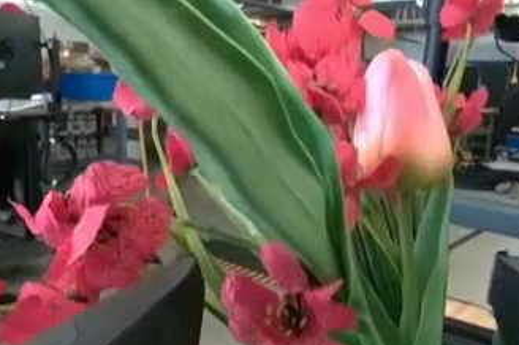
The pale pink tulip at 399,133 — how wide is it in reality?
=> 2.7 centimeters
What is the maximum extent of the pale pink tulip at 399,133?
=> 4.2 centimeters
